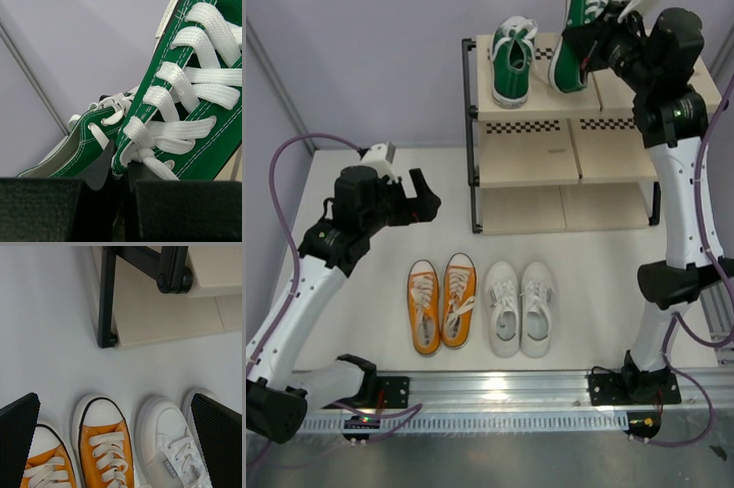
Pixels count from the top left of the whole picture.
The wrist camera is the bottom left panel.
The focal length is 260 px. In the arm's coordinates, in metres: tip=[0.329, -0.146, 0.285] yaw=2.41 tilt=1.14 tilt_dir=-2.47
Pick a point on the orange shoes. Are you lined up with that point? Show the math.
Orange shoes: at (107, 469)
Going straight down, the gripper lands at: (53, 421)
Offset right in the picture: about 0.068 m
Offset up in the picture: about -0.065 m
Picture right, in the arm's axes = (cos(yaw), sin(yaw)) = (cos(2.41), sin(2.41)) = (-0.744, 0.668)
Picture up, in the arm's axes = (-sin(yaw), cos(yaw)) = (-0.668, -0.744)
Move = offset right * picture right + offset up * picture up = 0.068 * (-0.744, 0.668) + (-0.065) * (-0.668, -0.744) = (-0.007, 0.094) m
New position = tip + move = (0.329, -0.146) + (-0.007, 0.094) = (0.322, -0.052) m
Distance to move = sqrt((-0.007)^2 + 0.094^2) = 0.094 m
Lined up (within 0.02 m)? 0.094 >= 0.02, so no
